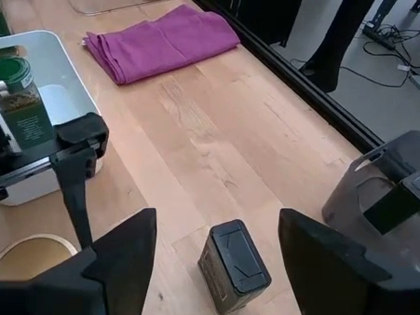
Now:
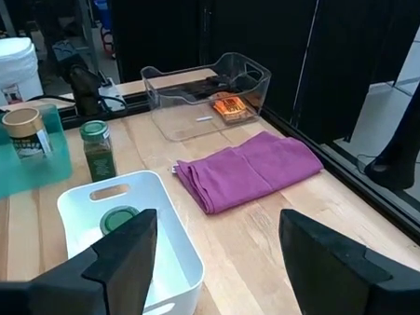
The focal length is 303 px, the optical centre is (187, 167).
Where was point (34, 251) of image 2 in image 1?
out of view
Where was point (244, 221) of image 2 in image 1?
[156, 91]
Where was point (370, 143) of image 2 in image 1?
[303, 48]
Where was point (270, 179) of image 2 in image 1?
[186, 52]
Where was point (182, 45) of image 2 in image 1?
out of view
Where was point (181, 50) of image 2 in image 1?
out of view
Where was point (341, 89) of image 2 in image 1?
out of view
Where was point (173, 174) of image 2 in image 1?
[83, 47]
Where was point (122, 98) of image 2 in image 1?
out of view
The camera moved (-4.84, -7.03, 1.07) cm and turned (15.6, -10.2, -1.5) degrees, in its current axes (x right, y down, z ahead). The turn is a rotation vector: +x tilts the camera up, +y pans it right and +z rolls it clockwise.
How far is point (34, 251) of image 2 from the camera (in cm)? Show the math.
Same point in image 1: out of view, so can't triangulate
Depth ≈ 42.4 cm
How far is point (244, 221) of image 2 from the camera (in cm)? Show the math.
Same point in image 1: (156, 91)
Lens distortion: small
Corrected for the turn = (156, 91) rotated by (-15.6, 10.2, 1.5) degrees = (211, 175)
Parallax in y = 175 - 221 = -46 px
Pixels from centre = 175 - 167 = 8 px
Depth = (focal length * move down - pixels from centre * move ahead) / parallax = (303 * (-7.03) - 8 * 1.07) / (-46) = (-2130.09 - 8.56) / (-46) = -2138.65 / (-46) = 46.5 cm
